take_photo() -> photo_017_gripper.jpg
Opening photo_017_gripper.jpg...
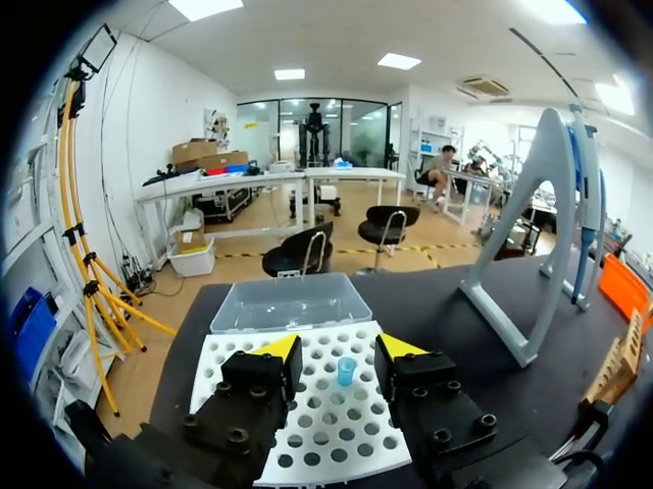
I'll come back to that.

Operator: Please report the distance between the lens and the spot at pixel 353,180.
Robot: Around 17 feet.
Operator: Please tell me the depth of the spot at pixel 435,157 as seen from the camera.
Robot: Around 10 feet.
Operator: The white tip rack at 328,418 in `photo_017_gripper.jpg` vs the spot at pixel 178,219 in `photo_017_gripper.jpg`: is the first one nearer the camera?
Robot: Yep.
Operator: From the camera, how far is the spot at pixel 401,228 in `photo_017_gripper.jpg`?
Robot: Around 4 feet.
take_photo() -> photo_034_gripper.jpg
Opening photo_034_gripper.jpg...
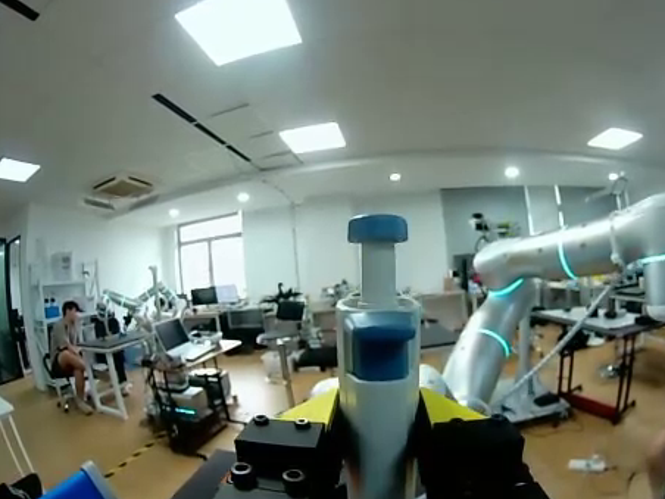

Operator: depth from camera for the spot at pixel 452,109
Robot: Around 9 feet.
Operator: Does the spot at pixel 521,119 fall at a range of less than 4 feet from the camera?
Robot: Nope.
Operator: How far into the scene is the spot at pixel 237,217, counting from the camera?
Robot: Around 19 feet.
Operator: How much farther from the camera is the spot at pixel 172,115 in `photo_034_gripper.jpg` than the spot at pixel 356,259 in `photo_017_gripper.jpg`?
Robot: 1 foot.
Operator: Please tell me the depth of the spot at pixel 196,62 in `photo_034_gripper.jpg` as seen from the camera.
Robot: Around 5 feet.
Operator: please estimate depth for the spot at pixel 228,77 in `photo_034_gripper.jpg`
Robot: Around 6 feet.
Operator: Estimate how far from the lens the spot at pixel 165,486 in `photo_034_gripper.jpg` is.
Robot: Around 4 feet.
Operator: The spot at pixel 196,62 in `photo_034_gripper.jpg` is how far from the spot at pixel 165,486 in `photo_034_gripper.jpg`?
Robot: Around 9 feet.
